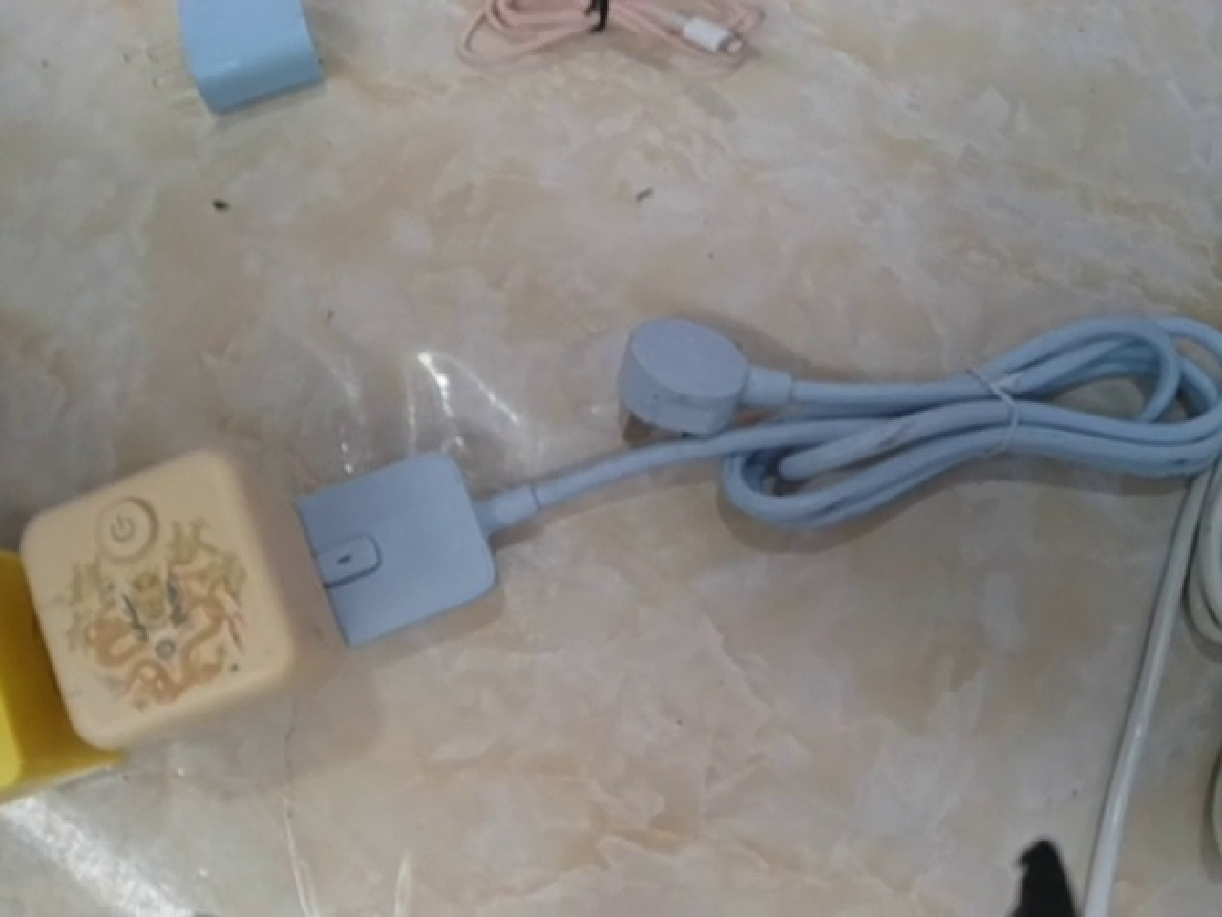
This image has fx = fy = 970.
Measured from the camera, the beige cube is 20.1 centimeters away.
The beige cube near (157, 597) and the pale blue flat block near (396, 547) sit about 7.5 centimeters from each other.
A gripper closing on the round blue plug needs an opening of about 3.6 centimeters.
